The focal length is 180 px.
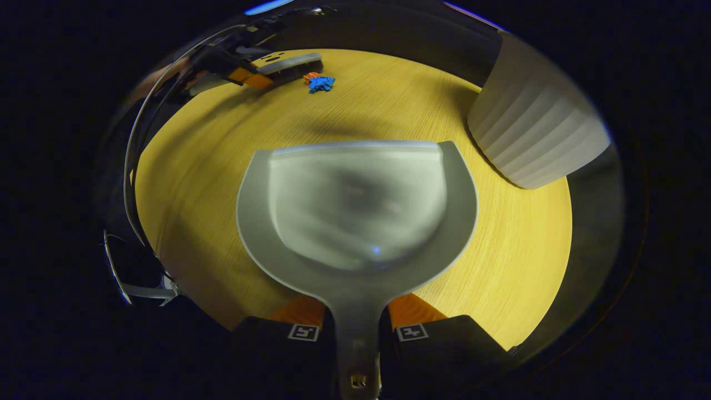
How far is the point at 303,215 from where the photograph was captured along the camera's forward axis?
154 mm

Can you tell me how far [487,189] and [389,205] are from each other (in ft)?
0.484

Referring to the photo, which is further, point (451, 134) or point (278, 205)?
point (451, 134)

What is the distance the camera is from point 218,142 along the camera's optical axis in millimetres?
196

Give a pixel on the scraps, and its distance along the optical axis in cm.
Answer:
(319, 83), 21.3 cm

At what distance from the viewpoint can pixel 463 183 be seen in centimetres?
13.0

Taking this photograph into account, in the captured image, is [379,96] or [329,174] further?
[379,96]

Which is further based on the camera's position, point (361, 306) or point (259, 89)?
point (259, 89)

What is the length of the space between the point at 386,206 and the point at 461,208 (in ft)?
0.212

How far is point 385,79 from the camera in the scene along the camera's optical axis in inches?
10.14

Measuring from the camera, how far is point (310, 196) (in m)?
0.158

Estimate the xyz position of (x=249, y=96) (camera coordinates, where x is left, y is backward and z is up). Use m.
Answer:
(0.210, -0.236, 0.239)

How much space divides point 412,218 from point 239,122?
0.958 feet

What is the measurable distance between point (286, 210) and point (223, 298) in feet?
0.470

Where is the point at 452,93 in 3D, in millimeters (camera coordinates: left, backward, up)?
(-203, -262, 267)

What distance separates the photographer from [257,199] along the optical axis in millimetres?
147

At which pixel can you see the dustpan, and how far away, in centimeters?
(356, 205), 15.4 centimeters

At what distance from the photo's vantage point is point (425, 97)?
0.243m

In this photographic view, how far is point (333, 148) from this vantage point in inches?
6.42
